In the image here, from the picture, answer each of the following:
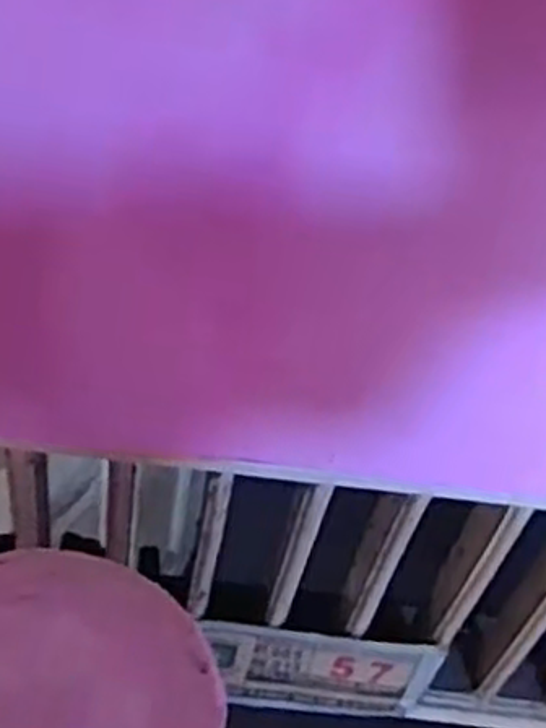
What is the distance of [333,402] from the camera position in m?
0.60

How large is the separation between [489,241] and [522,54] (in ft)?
0.32

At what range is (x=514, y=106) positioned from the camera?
46.8cm

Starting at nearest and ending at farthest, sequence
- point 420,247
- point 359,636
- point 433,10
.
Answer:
point 433,10 < point 420,247 < point 359,636

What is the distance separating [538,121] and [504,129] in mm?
14

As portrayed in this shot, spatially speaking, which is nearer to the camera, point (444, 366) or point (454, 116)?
point (454, 116)

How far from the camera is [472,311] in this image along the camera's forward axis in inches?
21.91

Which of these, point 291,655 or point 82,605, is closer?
point 82,605

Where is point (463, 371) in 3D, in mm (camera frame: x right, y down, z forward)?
(101, 5, 588)

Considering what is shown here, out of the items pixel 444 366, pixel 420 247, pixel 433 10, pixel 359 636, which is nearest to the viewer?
pixel 433 10

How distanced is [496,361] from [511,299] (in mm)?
43

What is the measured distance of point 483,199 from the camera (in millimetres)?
505

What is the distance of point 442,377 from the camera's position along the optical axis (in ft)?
1.93

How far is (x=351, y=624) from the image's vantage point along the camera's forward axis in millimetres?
877

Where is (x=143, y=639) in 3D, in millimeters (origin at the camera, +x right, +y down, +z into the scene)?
(-66, 142, 536)

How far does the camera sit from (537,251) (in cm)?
52.9

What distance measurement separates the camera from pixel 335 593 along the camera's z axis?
0.88 metres

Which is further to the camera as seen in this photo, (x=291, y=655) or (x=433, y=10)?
(x=291, y=655)

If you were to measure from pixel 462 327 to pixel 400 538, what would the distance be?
0.27m

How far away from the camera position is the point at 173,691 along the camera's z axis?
518mm

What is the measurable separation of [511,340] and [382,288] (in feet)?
0.25

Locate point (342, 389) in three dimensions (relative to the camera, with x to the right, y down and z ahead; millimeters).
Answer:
(37, 14, 592)

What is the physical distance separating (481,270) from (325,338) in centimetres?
8.7
